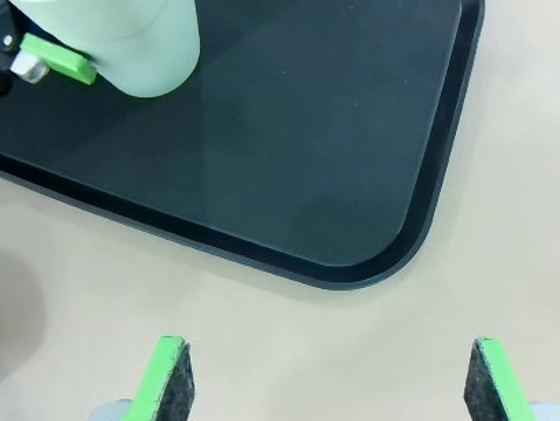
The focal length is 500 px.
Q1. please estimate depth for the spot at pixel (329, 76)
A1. ~315 millimeters.

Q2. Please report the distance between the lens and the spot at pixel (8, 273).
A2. ~304 millimeters.

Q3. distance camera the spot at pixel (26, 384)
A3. ~299 millimeters.

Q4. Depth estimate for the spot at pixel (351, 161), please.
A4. ~311 millimeters.

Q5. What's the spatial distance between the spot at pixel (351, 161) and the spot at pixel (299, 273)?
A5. ~79 millimeters.

